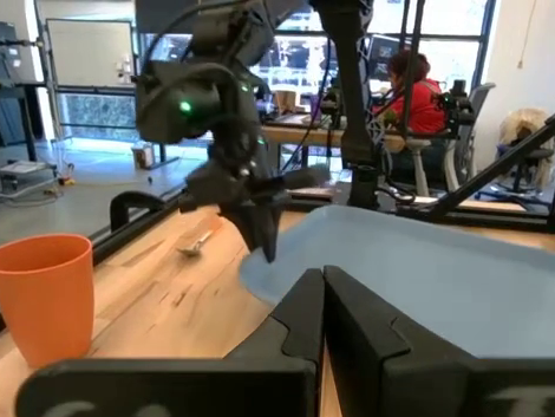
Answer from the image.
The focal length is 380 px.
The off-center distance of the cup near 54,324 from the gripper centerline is 20.8 centimeters to the left.
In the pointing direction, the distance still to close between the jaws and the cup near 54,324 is 17.5 centimeters.
